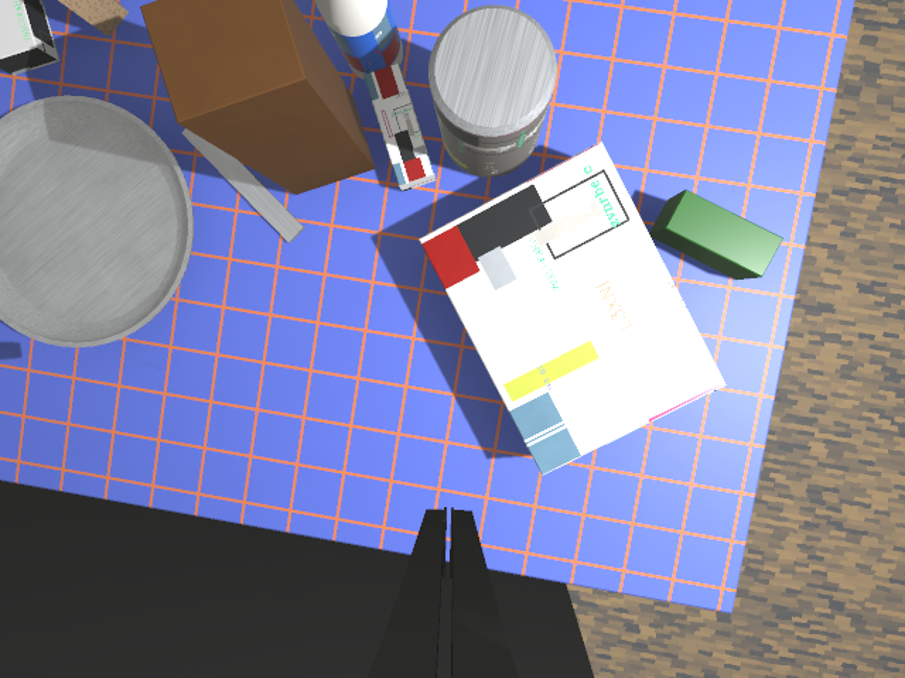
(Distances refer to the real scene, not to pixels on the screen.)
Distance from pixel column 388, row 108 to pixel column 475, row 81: 11 cm
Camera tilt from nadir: 4°
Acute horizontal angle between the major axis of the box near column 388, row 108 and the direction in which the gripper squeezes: 70°
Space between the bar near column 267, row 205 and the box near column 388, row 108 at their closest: 8 cm
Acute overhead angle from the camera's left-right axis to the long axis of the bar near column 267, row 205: 46°
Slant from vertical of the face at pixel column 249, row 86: 89°
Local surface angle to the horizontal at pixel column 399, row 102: 0°
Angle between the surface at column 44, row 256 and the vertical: 90°
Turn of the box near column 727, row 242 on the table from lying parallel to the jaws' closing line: 25°
